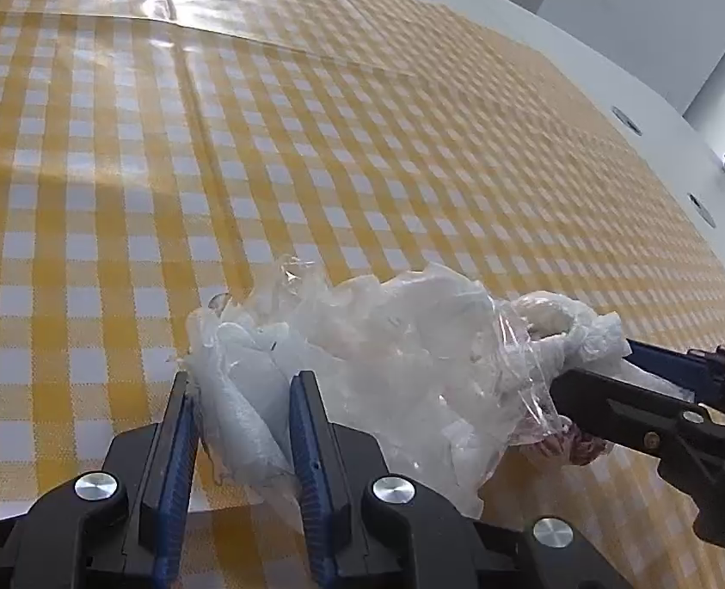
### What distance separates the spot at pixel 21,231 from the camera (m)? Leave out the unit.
0.143

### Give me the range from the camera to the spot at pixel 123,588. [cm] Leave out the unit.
6.2

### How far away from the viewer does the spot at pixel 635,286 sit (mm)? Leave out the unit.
342

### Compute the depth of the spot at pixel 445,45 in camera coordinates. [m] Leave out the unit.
0.499

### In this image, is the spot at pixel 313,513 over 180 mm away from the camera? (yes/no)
No.

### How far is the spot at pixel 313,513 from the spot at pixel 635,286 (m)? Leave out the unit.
0.333

